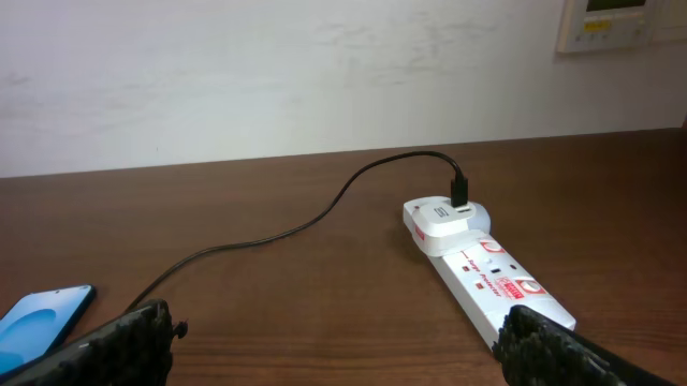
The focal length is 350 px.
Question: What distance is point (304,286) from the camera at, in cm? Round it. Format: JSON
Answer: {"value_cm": 34}

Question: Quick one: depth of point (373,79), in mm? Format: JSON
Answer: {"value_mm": 568}

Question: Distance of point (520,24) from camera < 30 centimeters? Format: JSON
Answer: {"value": false}

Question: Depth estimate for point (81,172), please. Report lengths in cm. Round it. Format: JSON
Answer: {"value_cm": 66}

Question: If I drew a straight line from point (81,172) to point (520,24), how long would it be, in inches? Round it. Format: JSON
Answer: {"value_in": 32}

